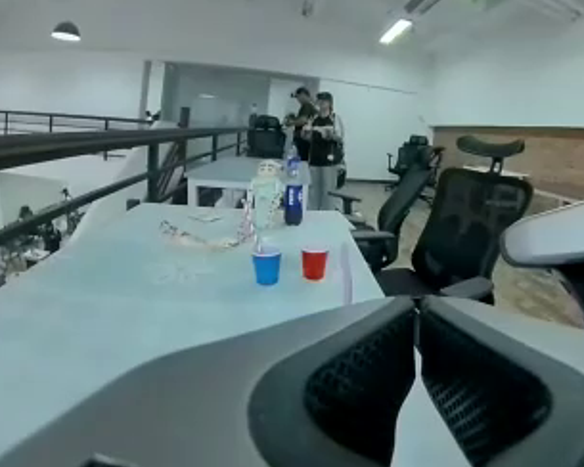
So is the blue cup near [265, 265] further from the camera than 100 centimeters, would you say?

No.

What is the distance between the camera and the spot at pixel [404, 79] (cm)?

513 centimeters.

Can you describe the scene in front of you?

I'm looking along a pale table in a large indoor space with white walls, with a few items such as cups and a bottle of dark drink on it. Black office chairs stand to the right, and a dark railing runs along the left. Two people are standing in the background beyond the table.

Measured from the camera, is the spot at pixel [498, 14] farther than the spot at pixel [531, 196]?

Yes.

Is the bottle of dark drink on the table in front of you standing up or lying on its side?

It is standing upright.

